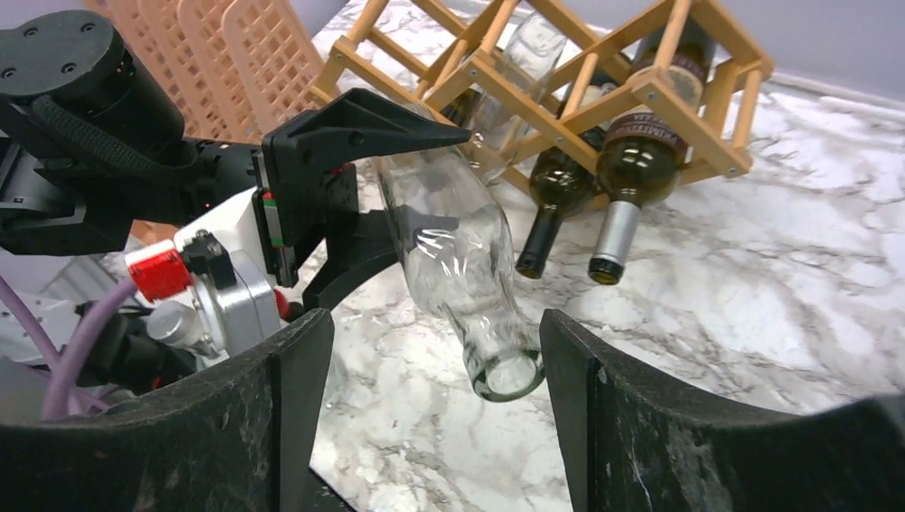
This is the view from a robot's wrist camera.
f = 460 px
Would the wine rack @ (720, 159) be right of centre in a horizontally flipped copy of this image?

no

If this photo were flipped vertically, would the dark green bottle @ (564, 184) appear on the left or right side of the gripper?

right

